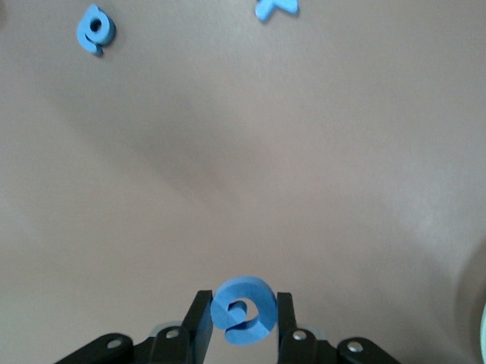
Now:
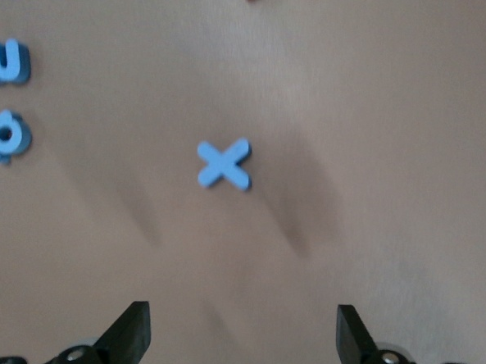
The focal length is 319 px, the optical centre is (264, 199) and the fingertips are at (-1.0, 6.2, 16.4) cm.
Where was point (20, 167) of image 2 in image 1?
[111, 55]
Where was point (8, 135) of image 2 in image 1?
[97, 26]
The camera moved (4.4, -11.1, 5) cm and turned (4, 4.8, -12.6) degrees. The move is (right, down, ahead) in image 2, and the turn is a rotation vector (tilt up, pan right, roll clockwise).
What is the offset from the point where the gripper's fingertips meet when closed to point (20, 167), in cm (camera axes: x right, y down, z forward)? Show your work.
Same point in image 1: (111, 55)
Lens distortion: small
Corrected for the turn = (111, 55) rotated by (-4, -4.8, 12.6) degrees = (116, 43)
Parallax in y = 43 - 167 = -124 px
Pixels from centre = 43 - 199 = -156 px
Depth = (focal length · move down - pixels from centre · move ahead) / parallax = (319 · (-11.1) - (-156) · 5) / (-124) = (-3540.9 - (-780)) / (-124) = -2760.9 / (-124) = 22.3 cm
Right of the camera ≈ -17.2 cm
Down from the camera ≈ -2.3 cm
From the fingertips = (right, down, depth) - fingertips = (-17.2, -2.3, 22.3) - (-1.0, 6.2, 16.4) = (-16.2, -8.5, 5.9) cm
Between the fingers? no
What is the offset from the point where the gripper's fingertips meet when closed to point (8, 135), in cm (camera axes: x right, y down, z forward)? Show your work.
Same point in image 1: (97, 26)
Lens distortion: small
Corrected for the turn = (97, 26) rotated by (-4, -4.8, 12.6) degrees = (109, 12)
Parallax in y = 12 - 135 = -123 px
Pixels from centre = 12 - 199 = -187 px
Depth = (focal length · move down - pixels from centre · move ahead) / parallax = (319 · (-11.1) - (-187) · 5) / (-123) = (-3540.9 - (-935)) / (-123) = -2605.9 / (-123) = 21.2 cm
Right of the camera ≈ -17.2 cm
Down from the camera ≈ -4.3 cm
From the fingertips = (right, down, depth) - fingertips = (-17.2, -4.3, 21.2) - (-1.0, 6.2, 16.4) = (-16.2, -10.5, 4.8) cm
Between the fingers? no
